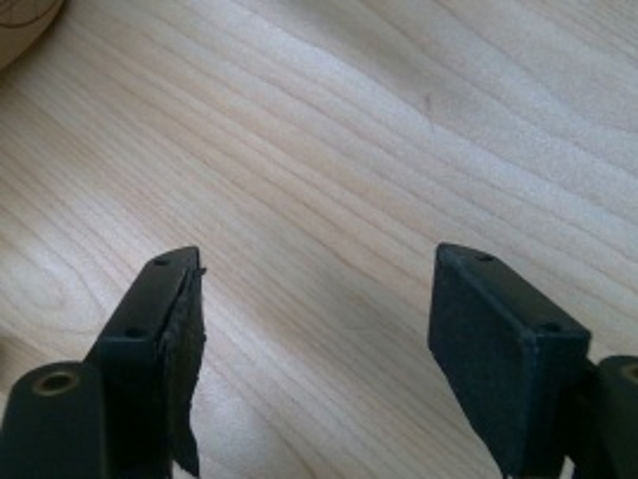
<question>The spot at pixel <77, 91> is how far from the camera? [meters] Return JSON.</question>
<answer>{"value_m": 0.145}</answer>
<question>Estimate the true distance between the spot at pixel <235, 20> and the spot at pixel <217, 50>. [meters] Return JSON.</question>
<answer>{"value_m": 0.010}</answer>
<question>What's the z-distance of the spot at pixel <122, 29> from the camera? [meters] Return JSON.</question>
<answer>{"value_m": 0.146}</answer>
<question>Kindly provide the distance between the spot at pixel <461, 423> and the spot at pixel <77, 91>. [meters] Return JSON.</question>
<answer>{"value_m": 0.141}</answer>
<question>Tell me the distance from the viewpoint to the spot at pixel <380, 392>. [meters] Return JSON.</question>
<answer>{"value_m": 0.138}</answer>
